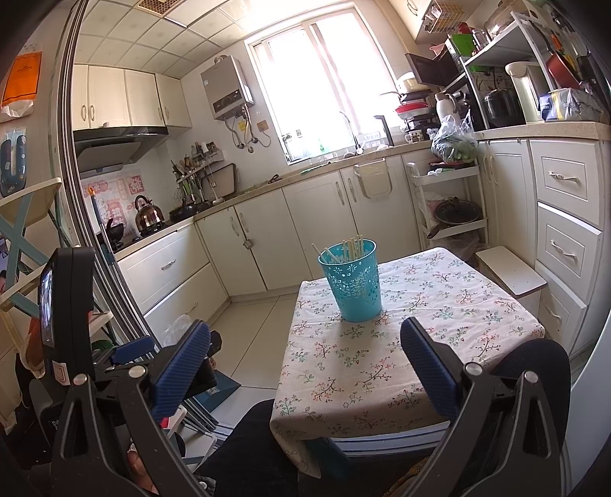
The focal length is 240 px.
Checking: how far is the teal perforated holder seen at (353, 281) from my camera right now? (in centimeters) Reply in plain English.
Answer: Approximately 47.3 cm.
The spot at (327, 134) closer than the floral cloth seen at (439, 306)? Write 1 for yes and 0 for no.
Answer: 0
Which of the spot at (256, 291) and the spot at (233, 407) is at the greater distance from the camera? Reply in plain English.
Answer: the spot at (256, 291)
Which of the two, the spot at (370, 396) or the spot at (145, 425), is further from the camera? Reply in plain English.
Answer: I think the spot at (370, 396).
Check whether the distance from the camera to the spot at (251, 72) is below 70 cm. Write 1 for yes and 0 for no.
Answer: 0
